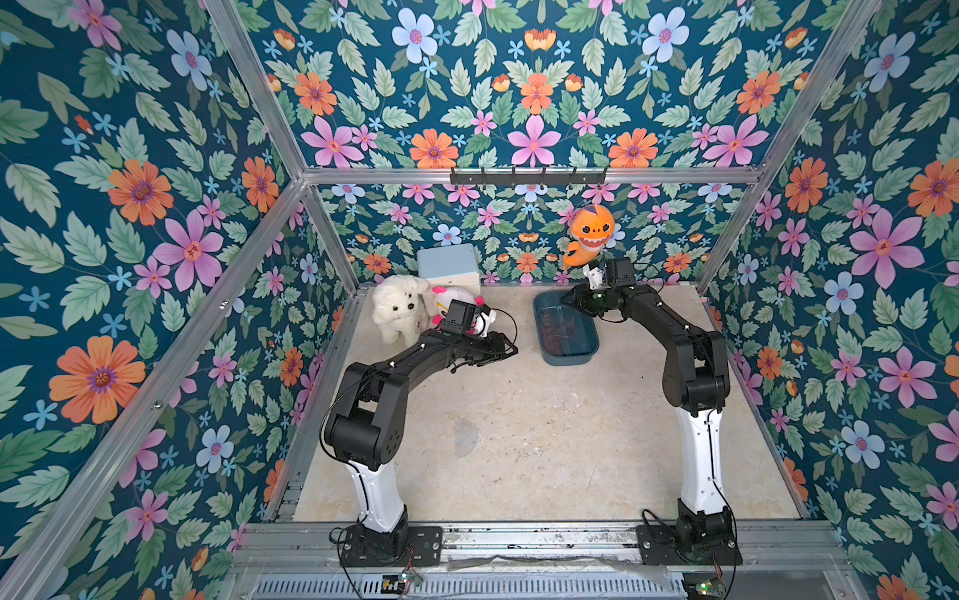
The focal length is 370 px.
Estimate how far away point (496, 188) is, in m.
1.002
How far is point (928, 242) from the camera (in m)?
0.598
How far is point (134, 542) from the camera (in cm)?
55.4
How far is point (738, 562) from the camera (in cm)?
73.0
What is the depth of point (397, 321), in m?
0.997
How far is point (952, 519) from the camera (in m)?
0.569
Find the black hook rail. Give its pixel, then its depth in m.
(544, 179), 0.939 m
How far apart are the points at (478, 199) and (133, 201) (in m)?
0.696
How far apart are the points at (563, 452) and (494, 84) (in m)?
0.851
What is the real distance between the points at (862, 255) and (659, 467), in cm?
59.8
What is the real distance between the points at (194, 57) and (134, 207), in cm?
31.5
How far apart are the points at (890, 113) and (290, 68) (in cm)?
116.3
